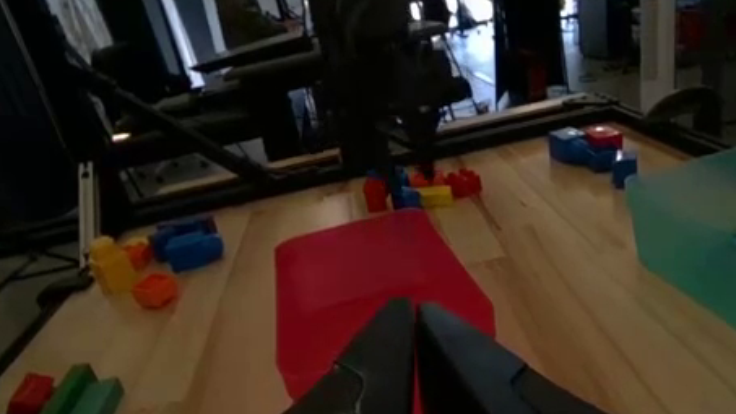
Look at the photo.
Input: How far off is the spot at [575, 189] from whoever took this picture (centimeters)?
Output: The depth is 57.4 cm.
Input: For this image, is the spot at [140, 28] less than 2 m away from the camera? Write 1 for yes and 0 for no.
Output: 0
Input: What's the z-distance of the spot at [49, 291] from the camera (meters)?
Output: I'd say 0.603 m.
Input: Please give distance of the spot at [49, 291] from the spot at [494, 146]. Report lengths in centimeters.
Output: 60.3 cm or so.
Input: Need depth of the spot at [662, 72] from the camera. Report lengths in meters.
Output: I'd estimate 3.026 m.
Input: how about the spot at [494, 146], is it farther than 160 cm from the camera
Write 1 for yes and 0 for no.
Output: 0
